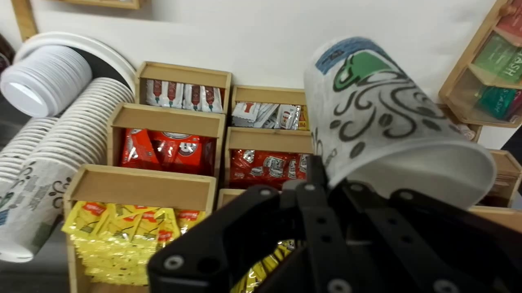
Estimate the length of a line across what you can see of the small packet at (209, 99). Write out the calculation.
True size ≈ 3.8 cm
Edges: (200, 99), (220, 99)
Size in the image = 220 − 200 = 20 px
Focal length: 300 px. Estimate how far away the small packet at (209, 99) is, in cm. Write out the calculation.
Depth = focal length × true size / size in the image = 300 × 3.8 / 20 = 57.0 cm
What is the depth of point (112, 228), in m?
0.350
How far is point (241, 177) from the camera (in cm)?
51.7
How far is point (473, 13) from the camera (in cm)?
49.9
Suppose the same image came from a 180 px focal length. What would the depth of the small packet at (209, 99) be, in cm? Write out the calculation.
Depth = focal length × true size / size in the image = 180 × 3.8 / 20 = 34.2 cm
